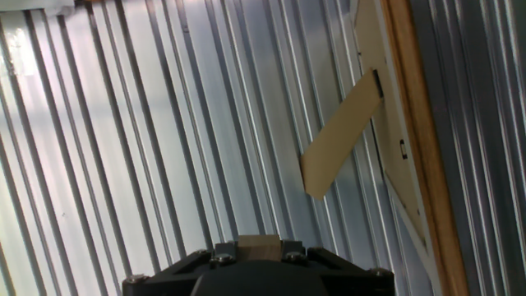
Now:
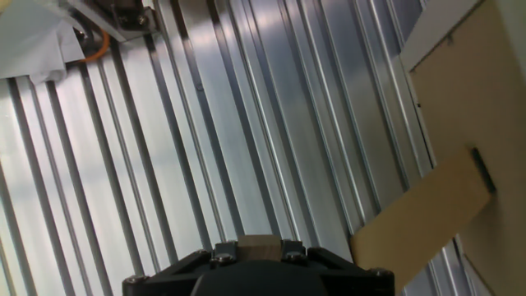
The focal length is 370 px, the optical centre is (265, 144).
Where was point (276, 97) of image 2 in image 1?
[249, 44]
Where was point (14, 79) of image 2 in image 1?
[29, 11]
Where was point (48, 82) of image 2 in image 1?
[59, 16]
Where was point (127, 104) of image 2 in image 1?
[126, 41]
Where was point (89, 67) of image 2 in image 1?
[94, 5]
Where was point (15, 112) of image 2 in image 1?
[30, 41]
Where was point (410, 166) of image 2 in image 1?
hidden
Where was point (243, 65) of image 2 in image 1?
[224, 15]
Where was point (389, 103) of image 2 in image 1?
[339, 56]
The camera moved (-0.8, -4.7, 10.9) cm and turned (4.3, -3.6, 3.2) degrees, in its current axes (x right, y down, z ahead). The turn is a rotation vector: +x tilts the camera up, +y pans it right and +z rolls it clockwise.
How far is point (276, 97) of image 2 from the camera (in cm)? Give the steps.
In image 1: (249, 44)
Lens distortion: small
Corrected for the turn = (249, 44) rotated by (-4.3, 3.6, -3.2) degrees = (268, 74)
Parallax in y = 74 - 97 = -23 px
Pixels from centre = 74 - 144 = -70 px
Depth = (focal length * move down - pixels from centre * move ahead) / parallax = (370 * (-4.7) - (-70) * 10.9) / (-23) = (-1739 - (-763)) / (-23) = -976 / (-23) = 42.4 cm
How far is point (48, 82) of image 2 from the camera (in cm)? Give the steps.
In image 1: (59, 16)
Lens distortion: small
Corrected for the turn = (59, 16) rotated by (-4.3, 3.6, -3.2) degrees = (87, 60)
Parallax in x = 87 - 48 = 39 px
Pixels from centre = 87 - 265 = -178 px
Depth = (focal length * move right - pixels from centre * move ahead) / parallax = (370 * (-0.8) - (-178) * 10.9) / 39 = (-296 - (-1940.2)) / 39 = 1644.2 / 39 = 42.2 cm
